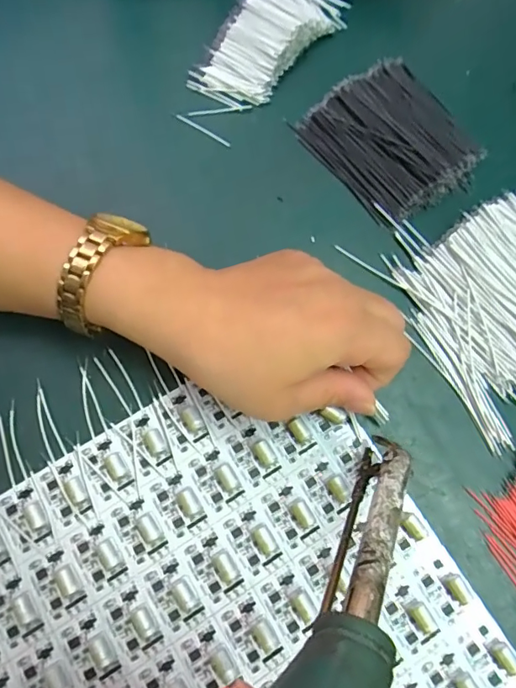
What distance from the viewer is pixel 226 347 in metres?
0.209

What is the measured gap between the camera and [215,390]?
0.217 m

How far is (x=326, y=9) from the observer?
12.94 inches

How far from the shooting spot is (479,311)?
270 mm

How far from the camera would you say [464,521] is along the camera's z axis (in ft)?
0.820

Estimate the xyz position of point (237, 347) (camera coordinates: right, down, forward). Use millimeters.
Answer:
(-9, 2, 208)

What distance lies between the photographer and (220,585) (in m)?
0.236

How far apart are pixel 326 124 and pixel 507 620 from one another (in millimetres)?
286

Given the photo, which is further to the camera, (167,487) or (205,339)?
(167,487)

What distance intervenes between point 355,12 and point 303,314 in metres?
0.252

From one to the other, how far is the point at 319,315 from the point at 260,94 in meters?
0.176

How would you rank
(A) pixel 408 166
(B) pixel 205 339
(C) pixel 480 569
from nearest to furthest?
(B) pixel 205 339, (C) pixel 480 569, (A) pixel 408 166

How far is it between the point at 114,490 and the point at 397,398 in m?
0.155

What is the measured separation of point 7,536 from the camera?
0.789ft

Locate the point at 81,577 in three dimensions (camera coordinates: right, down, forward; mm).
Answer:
(-85, 112, 236)

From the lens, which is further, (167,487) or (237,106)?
(237,106)

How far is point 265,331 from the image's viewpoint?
0.210 meters

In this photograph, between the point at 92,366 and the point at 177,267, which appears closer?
the point at 177,267

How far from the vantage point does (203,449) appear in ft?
0.834

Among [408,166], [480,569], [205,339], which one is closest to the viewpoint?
[205,339]

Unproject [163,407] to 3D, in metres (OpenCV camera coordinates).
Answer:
(-0.050, 0.033, 0.260)

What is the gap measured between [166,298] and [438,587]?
189 millimetres

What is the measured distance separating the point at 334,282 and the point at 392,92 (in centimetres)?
16.1
